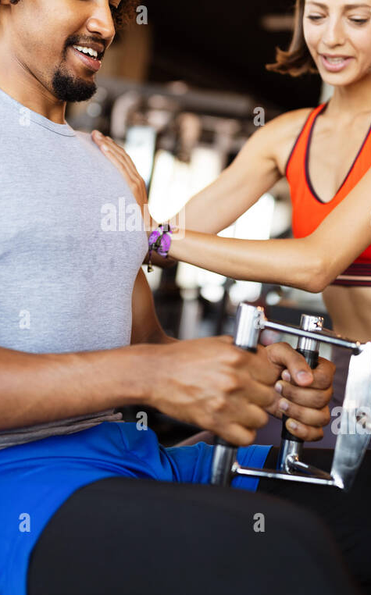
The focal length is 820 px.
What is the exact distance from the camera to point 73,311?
44.6 inches

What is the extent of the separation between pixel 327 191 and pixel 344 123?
0.53 feet

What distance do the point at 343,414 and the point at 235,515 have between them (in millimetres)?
238

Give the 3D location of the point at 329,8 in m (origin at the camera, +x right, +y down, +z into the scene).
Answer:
(0.28, -0.56, 1.58)

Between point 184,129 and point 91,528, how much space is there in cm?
586

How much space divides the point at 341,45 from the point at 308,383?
0.77m

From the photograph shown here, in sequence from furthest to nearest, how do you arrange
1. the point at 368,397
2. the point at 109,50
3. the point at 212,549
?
the point at 109,50 > the point at 368,397 > the point at 212,549

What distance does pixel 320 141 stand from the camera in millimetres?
1733

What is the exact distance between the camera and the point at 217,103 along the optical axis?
6.63m

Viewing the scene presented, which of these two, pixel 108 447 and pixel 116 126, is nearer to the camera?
pixel 108 447

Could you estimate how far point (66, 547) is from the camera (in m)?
0.85

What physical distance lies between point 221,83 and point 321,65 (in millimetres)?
11249

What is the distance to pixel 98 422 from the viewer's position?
1.18 m

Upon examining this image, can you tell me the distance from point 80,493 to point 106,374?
0.13 metres

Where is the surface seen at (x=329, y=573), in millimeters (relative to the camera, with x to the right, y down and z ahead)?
(140, 270, 830)

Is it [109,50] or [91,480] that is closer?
[91,480]

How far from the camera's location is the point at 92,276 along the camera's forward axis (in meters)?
1.18

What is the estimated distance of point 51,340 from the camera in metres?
1.10

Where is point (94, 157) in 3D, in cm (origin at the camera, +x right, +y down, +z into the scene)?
(-15, -24, 138)

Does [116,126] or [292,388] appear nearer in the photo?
[292,388]

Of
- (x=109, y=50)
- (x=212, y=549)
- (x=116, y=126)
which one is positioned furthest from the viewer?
(x=109, y=50)

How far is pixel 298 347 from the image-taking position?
1.17 m

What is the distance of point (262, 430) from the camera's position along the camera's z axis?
5.00ft
